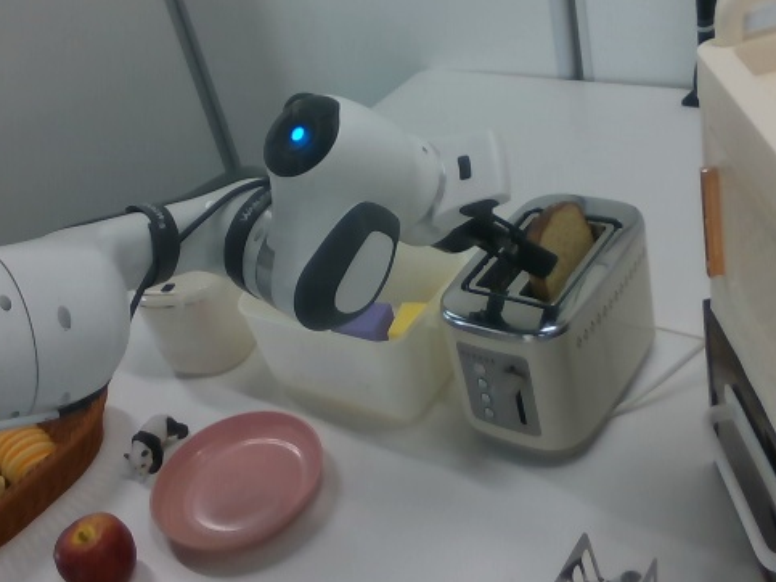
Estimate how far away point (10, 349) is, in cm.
57.0
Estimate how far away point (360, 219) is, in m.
0.745
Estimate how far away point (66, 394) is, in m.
0.601
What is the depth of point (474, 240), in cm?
88.7
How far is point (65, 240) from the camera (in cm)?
64.3
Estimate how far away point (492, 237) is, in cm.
90.2
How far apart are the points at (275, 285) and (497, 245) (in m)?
0.244
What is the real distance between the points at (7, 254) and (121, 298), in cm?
7.3
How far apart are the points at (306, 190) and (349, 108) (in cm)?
7.1
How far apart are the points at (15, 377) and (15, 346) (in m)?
0.019
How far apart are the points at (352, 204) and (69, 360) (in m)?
0.248
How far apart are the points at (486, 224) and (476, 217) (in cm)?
1.8
